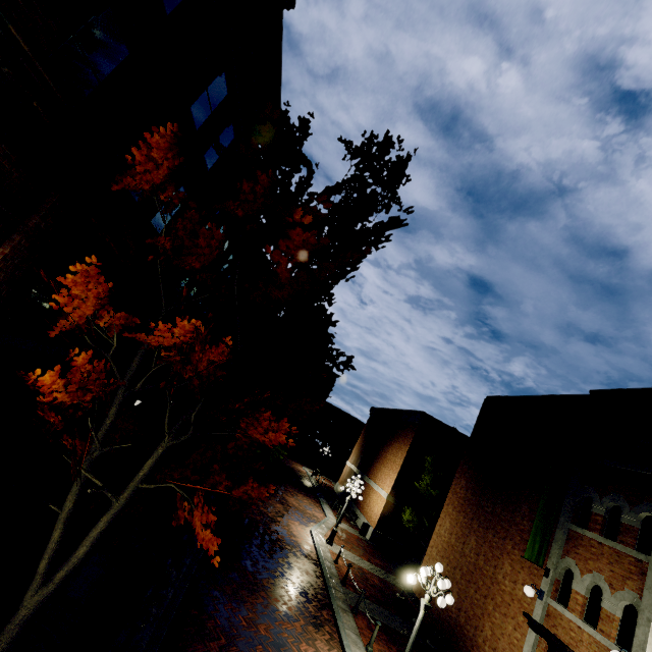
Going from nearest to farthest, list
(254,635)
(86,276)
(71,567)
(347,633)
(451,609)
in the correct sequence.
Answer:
(86,276)
(71,567)
(254,635)
(347,633)
(451,609)

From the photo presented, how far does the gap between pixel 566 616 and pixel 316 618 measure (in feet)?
26.2

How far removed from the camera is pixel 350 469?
36375 mm

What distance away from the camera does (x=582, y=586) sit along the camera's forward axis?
1030 cm

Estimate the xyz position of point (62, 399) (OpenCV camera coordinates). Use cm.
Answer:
(-393, 110, 487)

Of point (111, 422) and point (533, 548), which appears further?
point (533, 548)

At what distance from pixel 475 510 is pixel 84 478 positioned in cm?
1681

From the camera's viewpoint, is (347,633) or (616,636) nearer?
(616,636)

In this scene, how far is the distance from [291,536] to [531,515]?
11.4m

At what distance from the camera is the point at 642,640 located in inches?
329

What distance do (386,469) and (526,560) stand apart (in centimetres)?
1598

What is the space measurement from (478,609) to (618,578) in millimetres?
5904

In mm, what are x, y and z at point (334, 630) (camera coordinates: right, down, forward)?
(296, 10385, 11133)

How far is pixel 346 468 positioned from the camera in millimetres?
37906

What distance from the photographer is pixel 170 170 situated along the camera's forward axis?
16.5 feet

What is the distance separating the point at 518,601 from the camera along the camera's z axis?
11852mm

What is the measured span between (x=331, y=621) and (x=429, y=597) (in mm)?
4294

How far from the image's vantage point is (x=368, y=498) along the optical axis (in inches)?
1107

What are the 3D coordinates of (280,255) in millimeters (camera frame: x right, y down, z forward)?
(-787, -1228, 5656)

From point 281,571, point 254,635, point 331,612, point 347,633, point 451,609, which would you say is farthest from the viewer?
point 451,609

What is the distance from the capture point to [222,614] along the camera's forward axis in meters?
8.99

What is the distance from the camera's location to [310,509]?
2428cm

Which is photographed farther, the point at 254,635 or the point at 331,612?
the point at 331,612
